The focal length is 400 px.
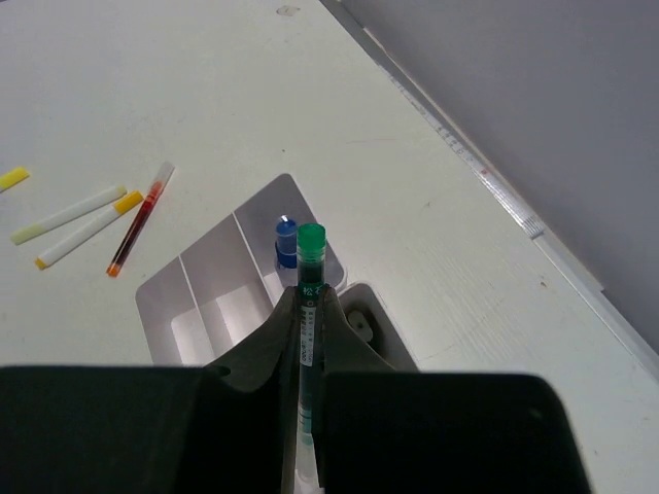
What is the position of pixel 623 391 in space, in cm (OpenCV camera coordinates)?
(24.3, 11.5, 33.0)

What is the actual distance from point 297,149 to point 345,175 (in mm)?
67

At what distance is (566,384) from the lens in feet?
1.098

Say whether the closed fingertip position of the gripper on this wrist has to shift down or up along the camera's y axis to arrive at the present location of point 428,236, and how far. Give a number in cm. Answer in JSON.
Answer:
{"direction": "up", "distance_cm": 3.4}

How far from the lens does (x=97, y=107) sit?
510 mm

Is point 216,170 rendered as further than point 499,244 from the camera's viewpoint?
Yes

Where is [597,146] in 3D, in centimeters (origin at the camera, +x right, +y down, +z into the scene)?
(21.7, -8.6, 32.4)

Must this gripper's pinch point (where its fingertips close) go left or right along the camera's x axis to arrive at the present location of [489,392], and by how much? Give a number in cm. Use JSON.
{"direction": "right", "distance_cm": 1.9}

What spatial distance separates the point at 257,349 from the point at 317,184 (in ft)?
1.191

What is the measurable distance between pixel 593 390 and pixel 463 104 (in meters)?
0.314

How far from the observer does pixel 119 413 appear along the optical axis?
0.103 ft

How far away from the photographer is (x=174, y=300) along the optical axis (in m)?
0.348

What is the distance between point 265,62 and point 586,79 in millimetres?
385

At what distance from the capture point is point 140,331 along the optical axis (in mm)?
372

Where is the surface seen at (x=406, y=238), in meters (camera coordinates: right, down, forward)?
(0.076, -0.015, 0.405)

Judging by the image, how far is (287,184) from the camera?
0.916 feet

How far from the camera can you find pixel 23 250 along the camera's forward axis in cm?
41.7

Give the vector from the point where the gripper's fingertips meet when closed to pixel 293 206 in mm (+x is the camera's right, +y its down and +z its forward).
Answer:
(-18, -49, 128)

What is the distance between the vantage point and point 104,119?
1.639 ft

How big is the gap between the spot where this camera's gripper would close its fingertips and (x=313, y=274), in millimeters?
16

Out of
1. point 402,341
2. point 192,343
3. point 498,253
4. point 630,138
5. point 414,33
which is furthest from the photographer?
point 414,33

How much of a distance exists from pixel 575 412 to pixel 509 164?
0.814 feet

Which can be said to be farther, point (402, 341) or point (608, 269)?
point (608, 269)

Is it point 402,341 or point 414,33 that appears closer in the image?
point 402,341

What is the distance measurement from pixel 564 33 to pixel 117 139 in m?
0.471

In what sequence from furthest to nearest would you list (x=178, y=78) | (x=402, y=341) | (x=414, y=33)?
(x=178, y=78) > (x=414, y=33) > (x=402, y=341)

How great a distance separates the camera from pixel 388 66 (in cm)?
53.2
